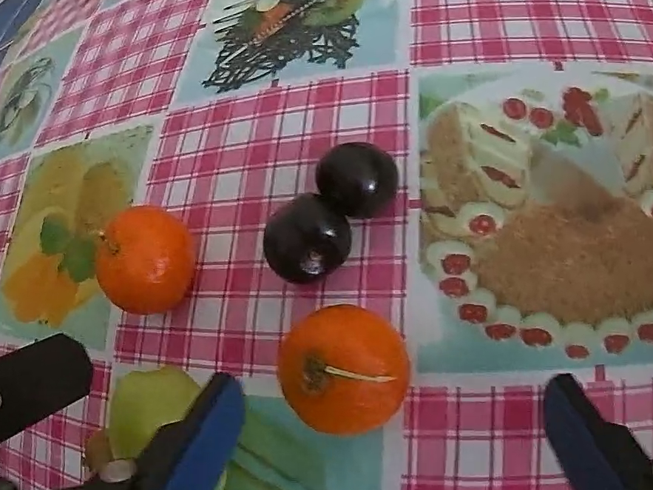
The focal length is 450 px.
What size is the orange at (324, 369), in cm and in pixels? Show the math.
Physical size ≈ 3.6 cm
Endpoints: (277, 369), (410, 369)
Size in the image = 410 - 277 = 133 px
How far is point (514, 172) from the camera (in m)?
0.151
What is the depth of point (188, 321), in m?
0.157
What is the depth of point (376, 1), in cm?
19.4
